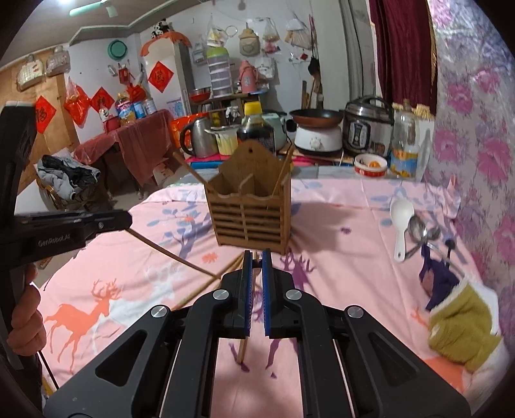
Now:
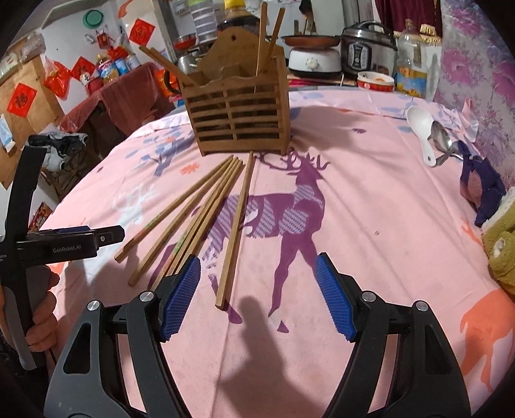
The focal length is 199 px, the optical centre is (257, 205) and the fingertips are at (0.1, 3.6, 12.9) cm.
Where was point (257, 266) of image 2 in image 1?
[259, 340]
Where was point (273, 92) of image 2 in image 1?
[279, 212]
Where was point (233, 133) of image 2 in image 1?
[245, 236]
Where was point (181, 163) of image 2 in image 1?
[201, 250]
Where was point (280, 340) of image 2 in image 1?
[271, 382]
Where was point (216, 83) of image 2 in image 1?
[235, 198]
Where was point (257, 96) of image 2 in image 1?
[266, 213]
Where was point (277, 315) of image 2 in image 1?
[270, 368]
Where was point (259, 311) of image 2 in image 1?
[260, 366]
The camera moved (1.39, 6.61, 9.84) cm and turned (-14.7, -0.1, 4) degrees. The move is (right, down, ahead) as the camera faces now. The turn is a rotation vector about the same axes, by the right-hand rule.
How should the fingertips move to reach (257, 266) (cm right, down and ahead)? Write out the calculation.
In image 1: (259, 340)
Lens distortion: too large to triangulate
Depth by eye ≈ 15.5 cm
Right of the camera ≈ -0.1 cm
Down from the camera ≈ 4.9 cm
Offset = (right, down, depth) − fingertips = (-0.1, 4.9, 15.5) − (0.1, 3.6, 12.9) = (-0.2, 1.3, 2.6) cm
Between the fingers? no
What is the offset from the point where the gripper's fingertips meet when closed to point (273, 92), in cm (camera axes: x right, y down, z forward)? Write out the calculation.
In image 1: (279, 212)
Lens distortion: too large to triangulate
Depth by eye ≈ 21.7 cm
Right of the camera ≈ 1.9 cm
Down from the camera ≈ -14.0 cm
Offset = (right, down, depth) − fingertips = (1.9, -14.0, 21.7) − (0.1, 3.6, 12.9) = (1.8, -17.6, 8.8) cm
Between the fingers? no
